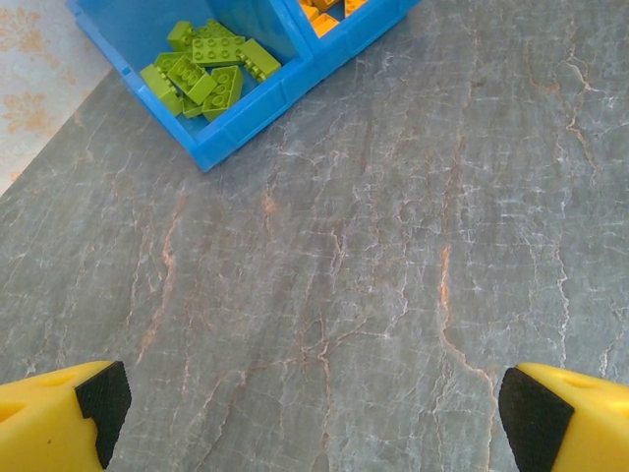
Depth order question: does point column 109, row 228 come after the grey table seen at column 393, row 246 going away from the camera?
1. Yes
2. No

1

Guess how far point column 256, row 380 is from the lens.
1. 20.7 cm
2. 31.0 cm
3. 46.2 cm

2

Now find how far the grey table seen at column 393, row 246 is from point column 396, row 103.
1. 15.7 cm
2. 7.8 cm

1

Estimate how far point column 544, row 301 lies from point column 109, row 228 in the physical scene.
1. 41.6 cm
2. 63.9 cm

1

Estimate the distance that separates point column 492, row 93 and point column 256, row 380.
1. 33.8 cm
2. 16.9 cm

1

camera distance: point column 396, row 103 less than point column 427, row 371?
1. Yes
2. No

2

